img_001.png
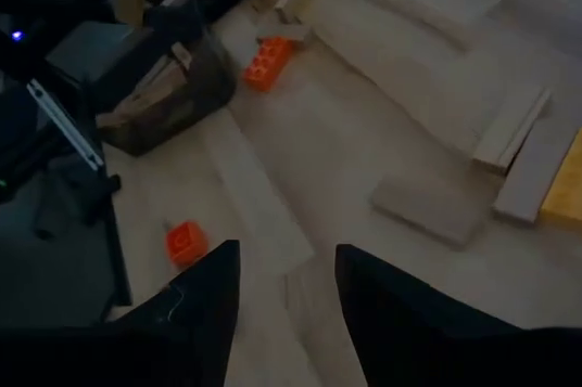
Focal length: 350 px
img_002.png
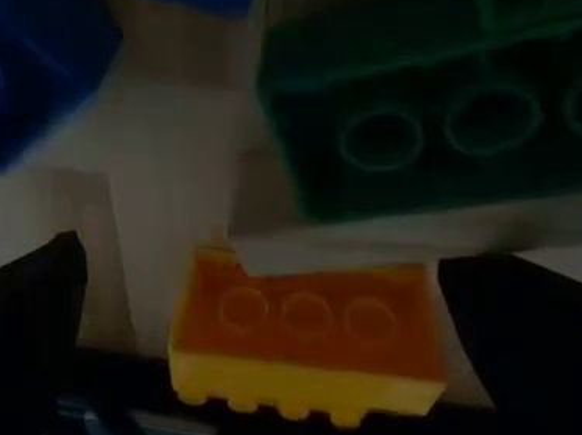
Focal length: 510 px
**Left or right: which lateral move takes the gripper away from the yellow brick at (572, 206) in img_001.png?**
Left

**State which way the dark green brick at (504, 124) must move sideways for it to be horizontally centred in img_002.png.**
Left

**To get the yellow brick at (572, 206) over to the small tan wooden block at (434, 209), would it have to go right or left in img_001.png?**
Left

